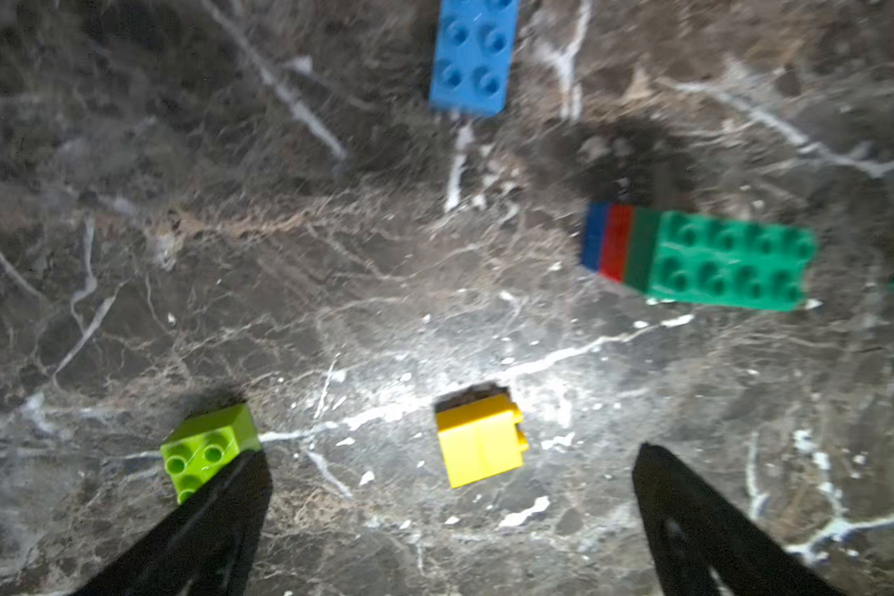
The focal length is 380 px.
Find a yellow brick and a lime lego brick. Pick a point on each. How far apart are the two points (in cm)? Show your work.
Yellow brick: at (483, 443), depth ≈ 19.0 cm
Lime lego brick: at (210, 438), depth ≈ 17.0 cm
Difference in the image plane ≈ 12.5 cm
Depth difference = 19.0 − 17.0 = 2.0 cm
Total distance = √(difference in the image plane² + depth difference²) = √(12.5² + 2.0²) = 12.7 cm
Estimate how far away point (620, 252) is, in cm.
16.5
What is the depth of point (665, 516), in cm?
8.4
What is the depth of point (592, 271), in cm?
18.6
